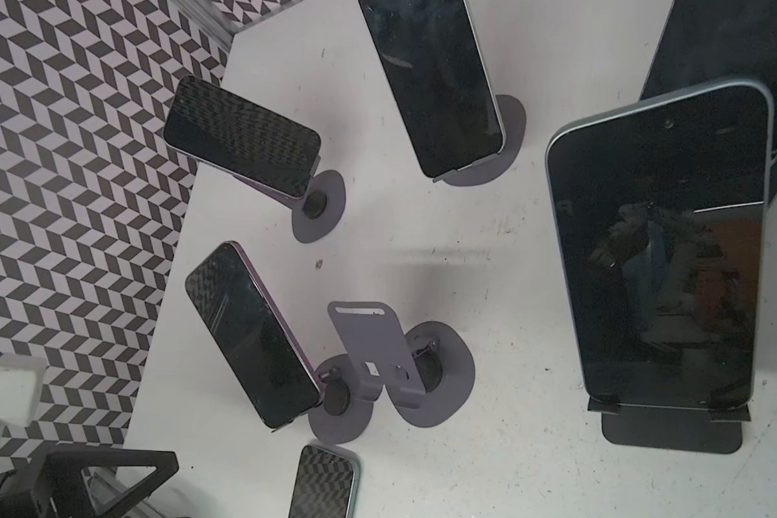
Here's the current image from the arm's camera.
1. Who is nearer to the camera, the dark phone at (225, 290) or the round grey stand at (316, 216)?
The dark phone.
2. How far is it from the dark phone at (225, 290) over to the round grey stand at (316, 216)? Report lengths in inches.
7 in.
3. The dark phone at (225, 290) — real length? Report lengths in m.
0.15 m.
